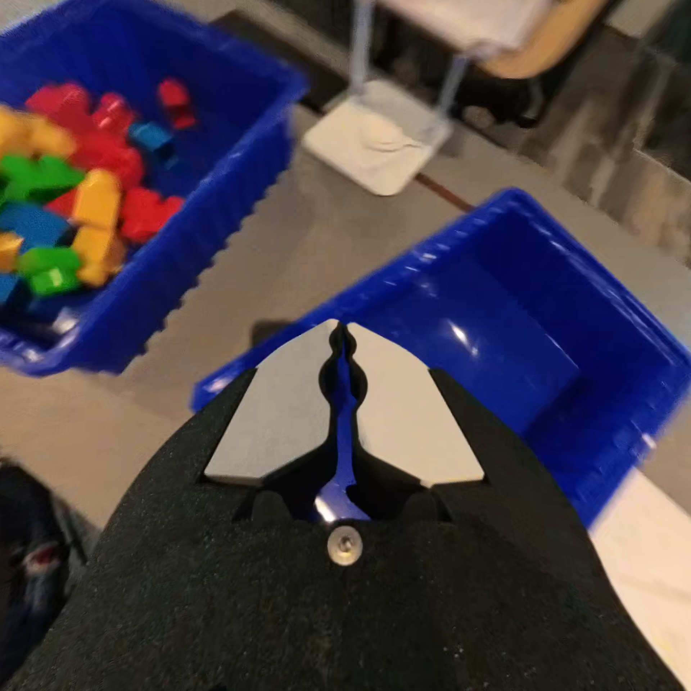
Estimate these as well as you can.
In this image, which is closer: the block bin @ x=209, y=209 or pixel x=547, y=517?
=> Pixel x=547, y=517, by the look of it.
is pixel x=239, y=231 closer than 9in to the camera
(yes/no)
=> no
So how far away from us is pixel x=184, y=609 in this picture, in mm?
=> I'd say 42mm.
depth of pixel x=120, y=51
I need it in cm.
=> Its depth is about 38.3cm.
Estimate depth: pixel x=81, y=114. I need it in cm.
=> 34.1cm.
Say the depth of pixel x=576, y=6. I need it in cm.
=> It's about 27.1cm away.
